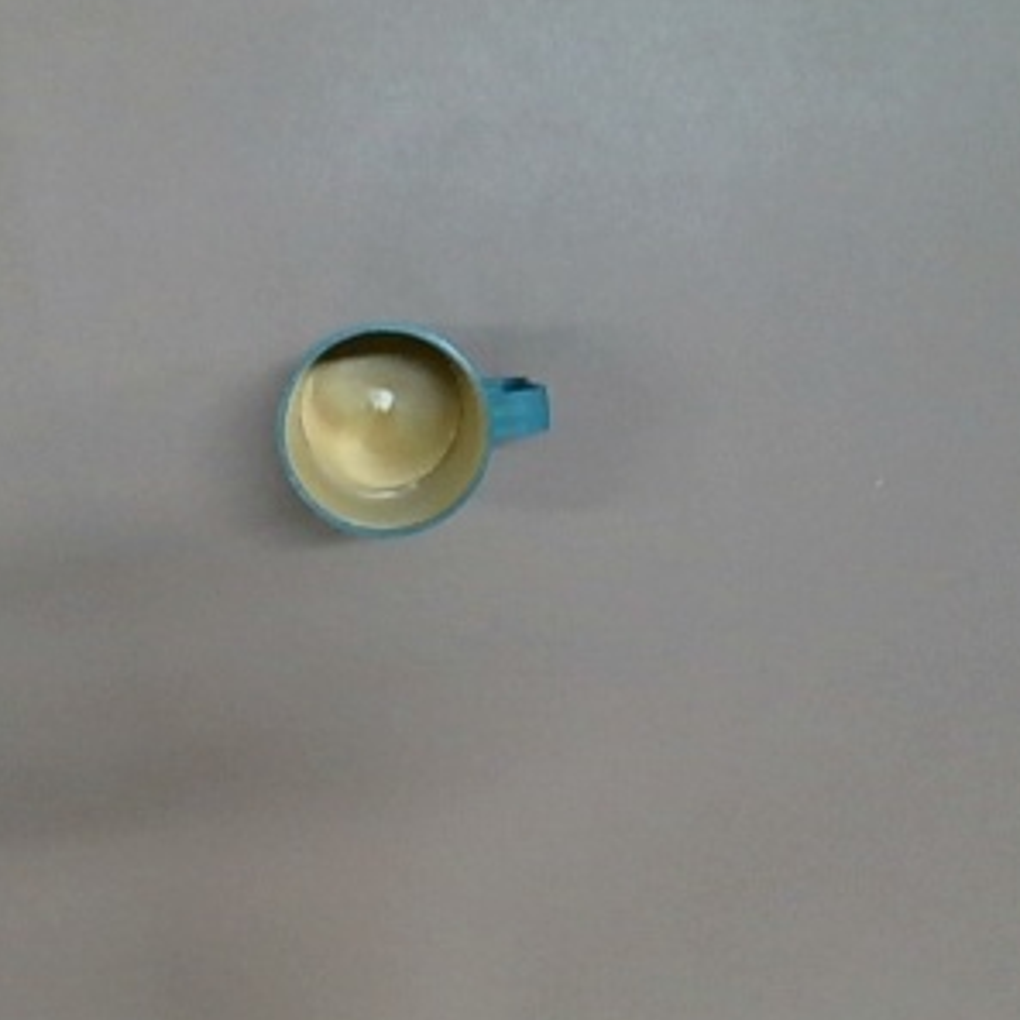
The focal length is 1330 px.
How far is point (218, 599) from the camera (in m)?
0.621
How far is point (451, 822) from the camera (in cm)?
65.0
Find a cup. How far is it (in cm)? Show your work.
Location: (393, 420)
Endpoints: (304, 500), (465, 357)
Apparent size = sqrt((465 - 304)**2 + (500 - 357)**2) = 215 px
Actual size ~ 9.3 cm
Depth = focal length * actual size / apparent size = 1330 * 9.3 / 215 = 57.5 cm
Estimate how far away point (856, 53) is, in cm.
55.4
